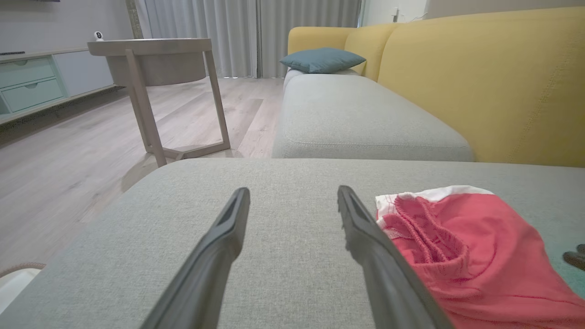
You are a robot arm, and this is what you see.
Q: I wonder if point 315,12 is further away from the camera than point 163,97.
A: Yes.
Q: Compare point 330,28 with point 399,278: which one is closer to the camera?
A: Point 399,278.
Q: Which is the more distant of point 96,289 and point 222,40?
A: Point 222,40.
Q: Please report the distance between the lens and point 87,217. Give it in meters.
A: 0.79 m.
